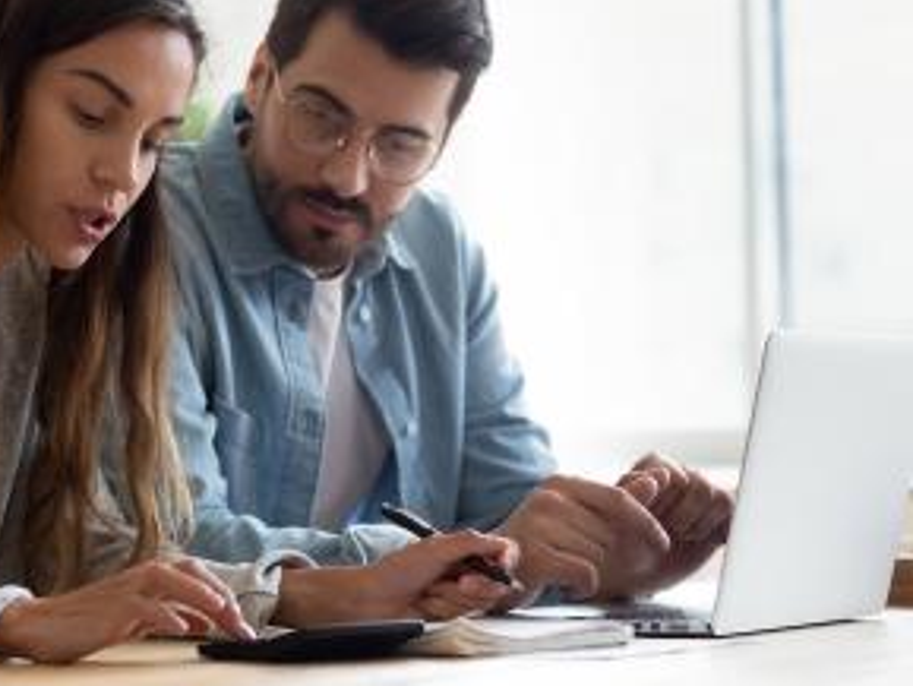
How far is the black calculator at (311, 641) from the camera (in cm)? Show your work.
Opposite edges: (198, 652), (423, 635)
Physical size ≈ 16.2 cm
Size in the image = √((423 − 198)² + (652 − 635)²) = 226 px
Focal length ≈ 2400 px
Depth = focal length × physical size ÷ size in the image = 2400 × 16.2 ÷ 226 = 172.0 cm
